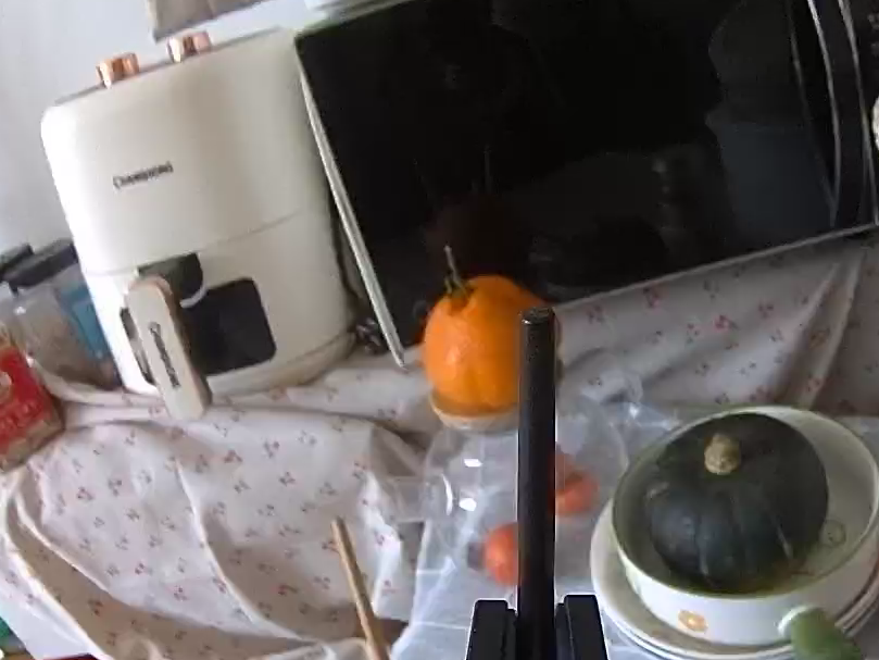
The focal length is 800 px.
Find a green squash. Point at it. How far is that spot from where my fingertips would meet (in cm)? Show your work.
Where the fingertips would meet: pixel (539, 621), depth ≈ 12.9 cm
Green squash: pixel (738, 488), depth ≈ 38.3 cm
Ahead = object depth − fingertip depth = 38.3 − 12.9 = 25.4 cm
Right of the fingertips ≈ 10.0 cm
Down from the fingertips ≈ 0.6 cm
Distance = √(ahead² + right² + down²) = √(25.4² + 10.0² + 0.6²) = 27.3 cm
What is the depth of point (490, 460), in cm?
48.0
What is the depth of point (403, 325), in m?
0.56
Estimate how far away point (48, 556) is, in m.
0.61
